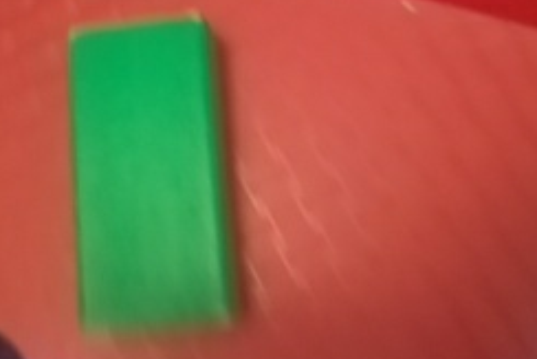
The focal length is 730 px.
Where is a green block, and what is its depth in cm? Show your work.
Pixel: (150, 166)
Endpoints: (140, 25), (159, 326)
Span in pixels = sqrt((159 - 140)**2 + (326 - 25)**2) = 302 px
Real span ~ 6.0 cm
Depth = focal length * real span / span in pixels = 730 * 6.0 / 302 = 14.5 cm
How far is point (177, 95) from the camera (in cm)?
14.6
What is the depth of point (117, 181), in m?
0.143
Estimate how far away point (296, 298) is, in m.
0.151
